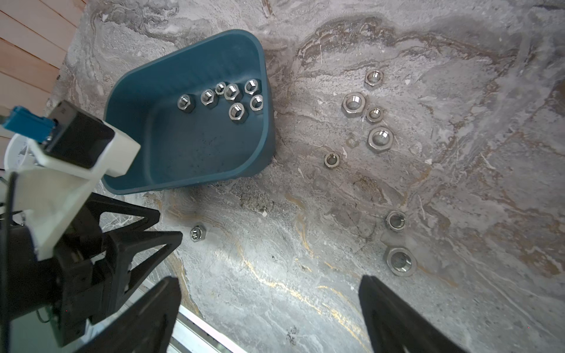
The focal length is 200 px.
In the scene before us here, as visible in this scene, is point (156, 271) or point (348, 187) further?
point (156, 271)

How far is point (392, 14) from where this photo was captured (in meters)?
0.239

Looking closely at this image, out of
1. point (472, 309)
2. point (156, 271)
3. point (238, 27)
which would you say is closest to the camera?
point (472, 309)

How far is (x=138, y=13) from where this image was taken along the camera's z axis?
0.416 m

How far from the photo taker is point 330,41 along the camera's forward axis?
0.259 m

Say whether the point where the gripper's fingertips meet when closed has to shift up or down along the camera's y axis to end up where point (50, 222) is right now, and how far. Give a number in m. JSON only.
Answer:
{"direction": "up", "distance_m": 0.021}

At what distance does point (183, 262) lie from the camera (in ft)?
0.911

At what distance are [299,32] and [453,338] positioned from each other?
1.178 ft

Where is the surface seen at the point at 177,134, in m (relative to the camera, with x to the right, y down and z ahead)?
(-0.150, -0.059, 0.316)

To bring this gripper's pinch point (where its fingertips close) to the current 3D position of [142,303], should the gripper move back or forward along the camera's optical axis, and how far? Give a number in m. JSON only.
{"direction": "back", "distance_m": 0.020}

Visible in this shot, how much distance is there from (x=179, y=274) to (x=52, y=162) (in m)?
0.208

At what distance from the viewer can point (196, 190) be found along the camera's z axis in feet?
0.950

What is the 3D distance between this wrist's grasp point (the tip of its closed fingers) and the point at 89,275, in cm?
13.5

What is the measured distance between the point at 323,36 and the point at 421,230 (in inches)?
9.75

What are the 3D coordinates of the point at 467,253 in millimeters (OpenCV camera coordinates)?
(180, 68, 181)

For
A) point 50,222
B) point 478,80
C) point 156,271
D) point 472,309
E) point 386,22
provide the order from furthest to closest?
point 156,271 > point 386,22 > point 478,80 > point 472,309 > point 50,222

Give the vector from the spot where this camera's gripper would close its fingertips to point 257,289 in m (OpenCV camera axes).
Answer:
(-0.017, 0.079, 0.143)

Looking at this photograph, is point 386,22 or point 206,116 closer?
point 386,22

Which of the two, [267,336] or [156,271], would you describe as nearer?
[267,336]

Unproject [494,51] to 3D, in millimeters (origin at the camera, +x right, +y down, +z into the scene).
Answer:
(225, -114, 199)

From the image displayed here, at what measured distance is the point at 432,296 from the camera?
0.604 ft

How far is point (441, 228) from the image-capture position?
0.623ft

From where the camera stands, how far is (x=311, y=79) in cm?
25.9

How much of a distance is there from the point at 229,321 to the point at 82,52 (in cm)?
62.8

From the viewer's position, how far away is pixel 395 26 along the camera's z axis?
23.5 centimetres

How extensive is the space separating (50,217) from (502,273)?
355 mm

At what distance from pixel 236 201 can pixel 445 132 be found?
9.71 inches
